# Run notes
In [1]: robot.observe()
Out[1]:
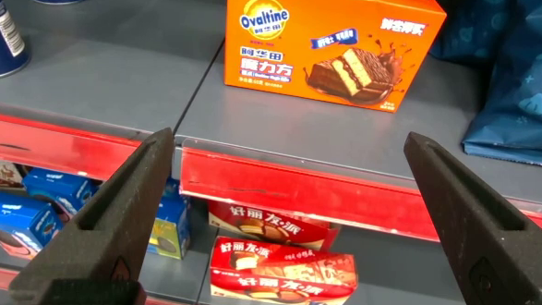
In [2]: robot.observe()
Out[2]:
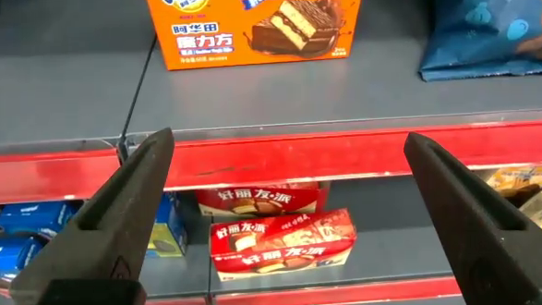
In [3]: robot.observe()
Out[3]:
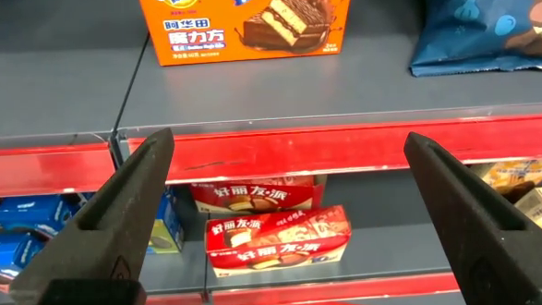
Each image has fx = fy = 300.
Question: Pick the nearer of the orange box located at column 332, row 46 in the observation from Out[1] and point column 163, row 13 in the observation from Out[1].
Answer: The orange box located at column 332, row 46 in the observation from Out[1].

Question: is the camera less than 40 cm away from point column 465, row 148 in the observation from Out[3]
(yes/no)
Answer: Yes.

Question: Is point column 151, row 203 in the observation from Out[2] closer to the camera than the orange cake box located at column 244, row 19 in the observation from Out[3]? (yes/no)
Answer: Yes.

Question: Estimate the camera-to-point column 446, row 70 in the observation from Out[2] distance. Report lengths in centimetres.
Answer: Approx. 27.9 cm.

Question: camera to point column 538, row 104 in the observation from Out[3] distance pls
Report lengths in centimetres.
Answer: Approx. 25.4 cm.

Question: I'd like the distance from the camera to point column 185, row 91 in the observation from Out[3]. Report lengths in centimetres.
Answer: Approx. 26.9 cm.

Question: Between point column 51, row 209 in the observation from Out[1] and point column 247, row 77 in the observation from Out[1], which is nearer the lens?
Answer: Point column 247, row 77 in the observation from Out[1].

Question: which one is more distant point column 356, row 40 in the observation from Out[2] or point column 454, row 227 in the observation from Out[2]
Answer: Point column 356, row 40 in the observation from Out[2].

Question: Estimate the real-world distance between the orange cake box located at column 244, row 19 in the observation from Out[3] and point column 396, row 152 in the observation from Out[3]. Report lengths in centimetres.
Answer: Approx. 17.7 cm.

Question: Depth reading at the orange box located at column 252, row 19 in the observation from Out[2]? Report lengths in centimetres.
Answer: Approx. 26.1 cm.

